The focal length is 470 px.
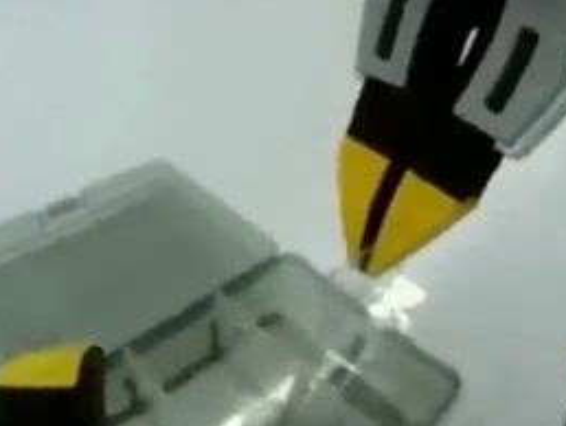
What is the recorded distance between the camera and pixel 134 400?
0.211 meters

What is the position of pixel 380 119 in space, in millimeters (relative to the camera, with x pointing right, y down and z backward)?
(32, -31, -149)

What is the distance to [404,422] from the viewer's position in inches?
7.46

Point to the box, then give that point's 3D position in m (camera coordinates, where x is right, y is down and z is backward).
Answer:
(246, 402), at (-0.020, 0.099, -0.229)

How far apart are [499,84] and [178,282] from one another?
201mm

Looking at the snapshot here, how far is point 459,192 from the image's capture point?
13.3 centimetres

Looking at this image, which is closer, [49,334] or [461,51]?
[461,51]

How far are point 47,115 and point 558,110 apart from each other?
39.8 centimetres

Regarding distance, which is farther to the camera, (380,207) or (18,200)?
(18,200)

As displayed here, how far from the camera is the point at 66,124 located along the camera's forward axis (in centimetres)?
37.2

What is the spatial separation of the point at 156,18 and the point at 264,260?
46.6 centimetres

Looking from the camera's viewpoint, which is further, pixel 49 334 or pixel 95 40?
pixel 95 40

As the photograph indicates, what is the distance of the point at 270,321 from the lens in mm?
265

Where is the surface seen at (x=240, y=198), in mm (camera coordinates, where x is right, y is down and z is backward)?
(-32, -10, -345)

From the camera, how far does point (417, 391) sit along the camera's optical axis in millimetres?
202

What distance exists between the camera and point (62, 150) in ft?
1.136

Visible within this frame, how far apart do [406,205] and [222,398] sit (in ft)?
0.484

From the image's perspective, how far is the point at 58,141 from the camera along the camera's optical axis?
353mm
